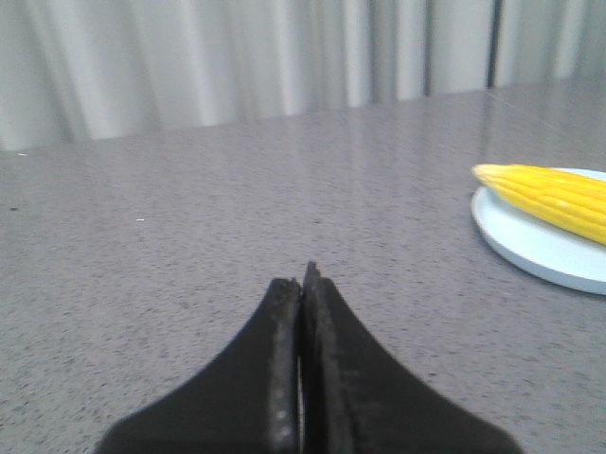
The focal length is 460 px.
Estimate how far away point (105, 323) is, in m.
0.357
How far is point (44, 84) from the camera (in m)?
0.689
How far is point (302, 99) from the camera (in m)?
0.754
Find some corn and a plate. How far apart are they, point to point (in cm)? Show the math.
Corn: pixel (566, 199), depth ≈ 38.8 cm
Plate: pixel (554, 254), depth ≈ 38.0 cm
Offset in the image plane ≈ 4.8 cm
Depth offset = 38.8 − 38.0 = 0.8 cm
Straight-line distance = √(offset in the image plane² + depth offset²) = √(4.8² + 0.8²) = 4.9 cm
